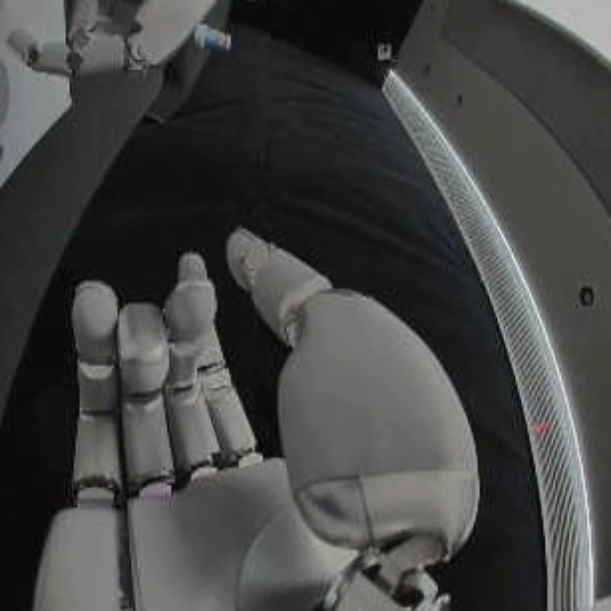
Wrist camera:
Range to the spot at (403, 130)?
around 2.15 m
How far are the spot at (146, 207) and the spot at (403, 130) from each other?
around 2.23 m
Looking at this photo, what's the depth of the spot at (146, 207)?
around 0.72 m
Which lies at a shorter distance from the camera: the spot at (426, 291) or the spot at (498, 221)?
the spot at (426, 291)
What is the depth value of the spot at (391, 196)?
around 1.39 m
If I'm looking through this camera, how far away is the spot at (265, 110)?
around 1.29 m
